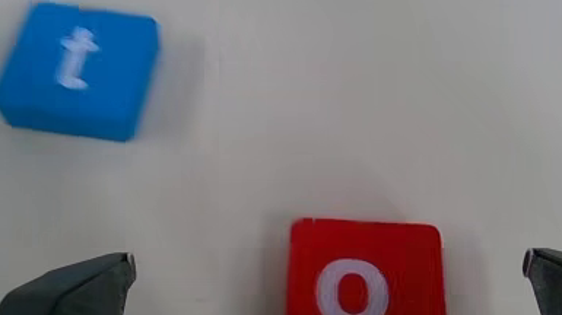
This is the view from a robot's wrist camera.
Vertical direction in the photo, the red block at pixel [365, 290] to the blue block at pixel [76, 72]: up.
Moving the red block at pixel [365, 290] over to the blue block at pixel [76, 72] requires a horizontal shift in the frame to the left.
